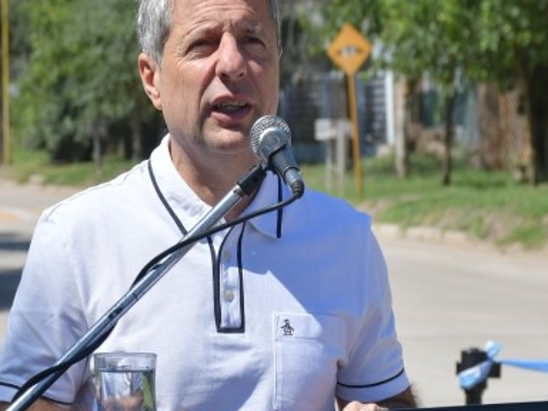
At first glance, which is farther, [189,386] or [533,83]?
[533,83]

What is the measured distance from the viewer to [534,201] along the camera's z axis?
23935mm

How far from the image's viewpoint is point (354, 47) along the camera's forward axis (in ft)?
92.6

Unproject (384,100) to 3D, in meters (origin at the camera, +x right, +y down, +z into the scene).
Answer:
(3.24, -3.08, 47.96)

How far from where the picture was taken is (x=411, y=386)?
321cm

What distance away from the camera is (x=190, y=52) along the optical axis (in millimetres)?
2927

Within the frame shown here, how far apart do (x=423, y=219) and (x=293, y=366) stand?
74.1 feet

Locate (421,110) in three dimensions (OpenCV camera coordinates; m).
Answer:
(4.11, -2.64, 45.57)

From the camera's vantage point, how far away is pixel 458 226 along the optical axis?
78.7ft

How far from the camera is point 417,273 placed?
18.9 m

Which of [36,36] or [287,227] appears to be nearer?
[287,227]

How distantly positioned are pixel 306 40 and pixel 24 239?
20.2 meters

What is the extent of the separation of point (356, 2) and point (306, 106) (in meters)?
19.8

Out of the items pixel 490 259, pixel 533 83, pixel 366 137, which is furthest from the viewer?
pixel 366 137

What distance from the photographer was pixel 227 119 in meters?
2.90

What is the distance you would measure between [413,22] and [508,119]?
1004cm

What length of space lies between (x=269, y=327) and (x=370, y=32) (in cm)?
3145

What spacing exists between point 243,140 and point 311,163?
44.5 metres

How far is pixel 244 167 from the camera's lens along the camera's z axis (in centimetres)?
296

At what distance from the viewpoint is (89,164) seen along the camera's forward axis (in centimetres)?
4964

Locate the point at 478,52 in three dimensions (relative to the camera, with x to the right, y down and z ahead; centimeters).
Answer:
(356, -266, 2839)

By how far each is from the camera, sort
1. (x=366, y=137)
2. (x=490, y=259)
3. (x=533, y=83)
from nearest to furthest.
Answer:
(x=490, y=259), (x=533, y=83), (x=366, y=137)
